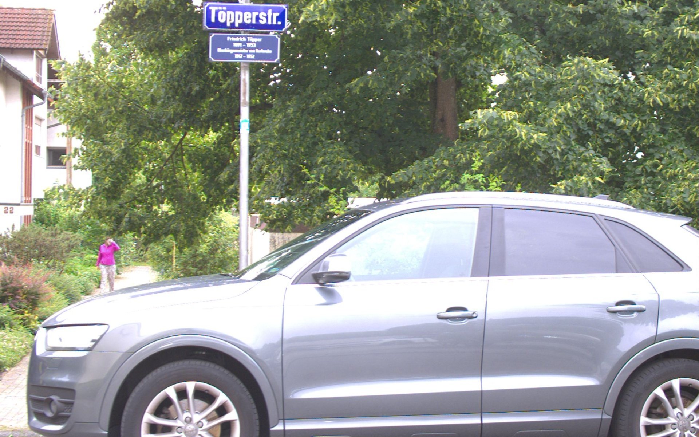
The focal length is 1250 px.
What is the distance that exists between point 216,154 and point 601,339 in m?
9.10

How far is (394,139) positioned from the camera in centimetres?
1311

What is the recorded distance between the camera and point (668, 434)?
255 inches

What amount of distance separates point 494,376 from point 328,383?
85 centimetres

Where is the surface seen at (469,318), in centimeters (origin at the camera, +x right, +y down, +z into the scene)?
(63, 53, 641)

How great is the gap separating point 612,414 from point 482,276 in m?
0.97

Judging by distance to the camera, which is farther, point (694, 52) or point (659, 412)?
point (694, 52)

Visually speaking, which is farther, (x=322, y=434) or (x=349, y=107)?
(x=349, y=107)

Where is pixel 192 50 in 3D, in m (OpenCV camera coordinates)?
(-1.76, -1.84, 14.17)

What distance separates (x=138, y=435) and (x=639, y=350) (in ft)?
8.55

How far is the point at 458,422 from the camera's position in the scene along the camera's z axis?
638 centimetres

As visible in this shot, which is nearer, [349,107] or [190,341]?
[190,341]

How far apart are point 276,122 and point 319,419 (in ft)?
27.9

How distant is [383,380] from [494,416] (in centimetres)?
60

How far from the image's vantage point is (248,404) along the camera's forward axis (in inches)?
249

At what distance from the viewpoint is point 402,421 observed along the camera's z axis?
632 cm

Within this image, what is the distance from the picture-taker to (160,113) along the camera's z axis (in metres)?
14.8

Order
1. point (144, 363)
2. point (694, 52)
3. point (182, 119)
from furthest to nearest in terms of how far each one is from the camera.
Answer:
point (182, 119)
point (694, 52)
point (144, 363)

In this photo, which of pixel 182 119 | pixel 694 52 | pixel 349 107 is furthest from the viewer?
pixel 182 119

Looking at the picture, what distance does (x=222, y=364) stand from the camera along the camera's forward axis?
6514 mm

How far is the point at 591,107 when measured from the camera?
9.28 metres

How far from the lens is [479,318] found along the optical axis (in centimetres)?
647

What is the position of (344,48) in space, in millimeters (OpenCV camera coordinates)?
(-27, -1787, 13551)
